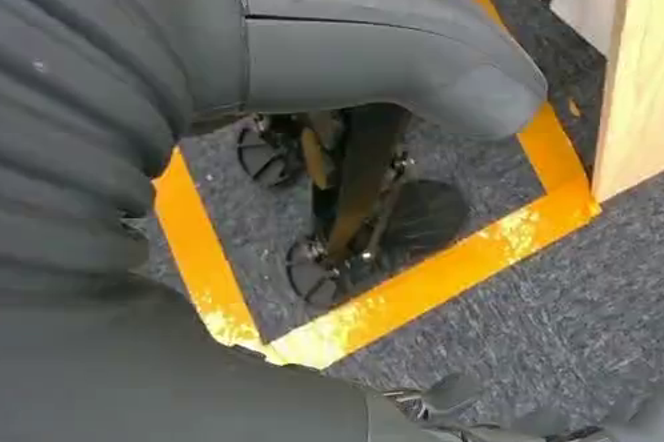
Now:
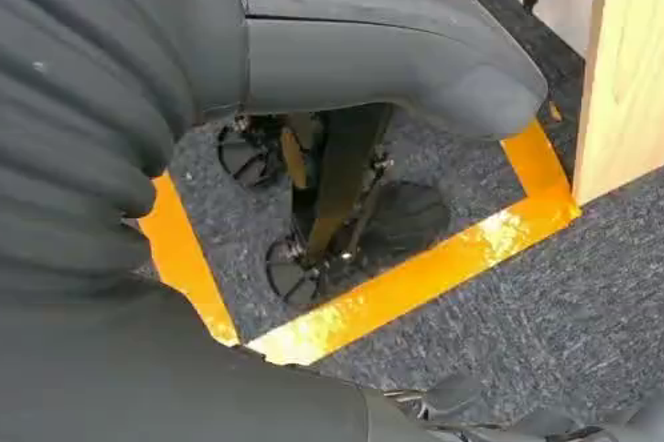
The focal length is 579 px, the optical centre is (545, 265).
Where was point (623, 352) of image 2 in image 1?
[645, 350]
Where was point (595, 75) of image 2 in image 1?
[617, 69]
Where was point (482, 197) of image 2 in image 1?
[500, 195]
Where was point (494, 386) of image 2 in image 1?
[514, 385]
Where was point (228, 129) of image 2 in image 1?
[247, 130]
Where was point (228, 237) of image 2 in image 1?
[249, 238]
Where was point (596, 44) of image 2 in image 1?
[620, 38]
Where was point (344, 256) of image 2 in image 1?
[364, 255]
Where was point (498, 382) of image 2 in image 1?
[518, 381]
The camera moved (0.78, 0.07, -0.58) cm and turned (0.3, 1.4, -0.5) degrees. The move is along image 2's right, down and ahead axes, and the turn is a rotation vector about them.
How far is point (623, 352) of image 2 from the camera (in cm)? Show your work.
In image 1: (645, 350)
Lens distortion: small
With the camera's turn undone = (645, 350) rotated by (-0.3, -1.4, 0.5) degrees = (630, 354)
Parallax in x = 630 - 623 = 7 px, too small to triangulate
Depth ~ 72.9 cm
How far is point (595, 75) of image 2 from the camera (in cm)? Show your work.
In image 1: (617, 69)
Lens distortion: small
With the camera's turn undone = (617, 69) rotated by (-0.3, -1.4, 0.5) degrees = (604, 73)
Parallax in x = 604 - 595 = 9 px, too small to triangulate
Depth ~ 47.7 cm
